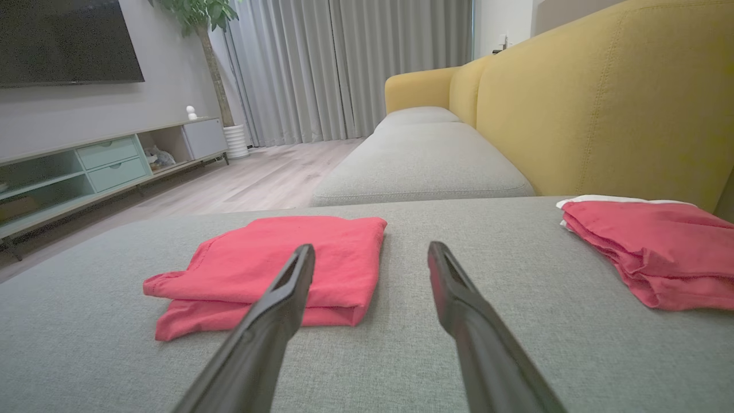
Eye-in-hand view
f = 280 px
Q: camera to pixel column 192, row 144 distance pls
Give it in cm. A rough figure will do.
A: That's 253 centimetres.
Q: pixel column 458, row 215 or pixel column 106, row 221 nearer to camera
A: Pixel column 458, row 215 is closer.
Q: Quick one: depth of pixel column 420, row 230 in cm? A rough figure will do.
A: Roughly 36 centimetres.
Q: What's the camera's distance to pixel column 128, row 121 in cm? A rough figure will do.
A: The camera is 227 centimetres from pixel column 128, row 121.
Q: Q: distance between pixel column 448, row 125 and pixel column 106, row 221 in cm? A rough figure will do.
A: The distance is about 216 centimetres.
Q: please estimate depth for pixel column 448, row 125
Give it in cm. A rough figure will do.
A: I'd say 134 centimetres.
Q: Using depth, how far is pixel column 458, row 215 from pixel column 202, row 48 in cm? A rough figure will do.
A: They're about 388 centimetres apart.
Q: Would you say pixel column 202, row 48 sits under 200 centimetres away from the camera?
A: No.
